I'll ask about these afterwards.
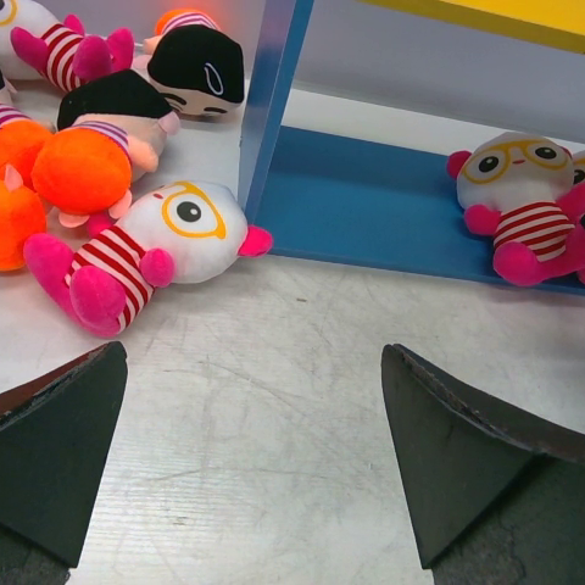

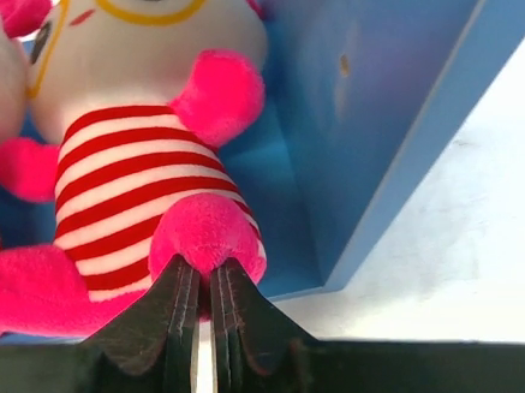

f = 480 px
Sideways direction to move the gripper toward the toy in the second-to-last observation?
left
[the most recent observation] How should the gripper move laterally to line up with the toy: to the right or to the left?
left
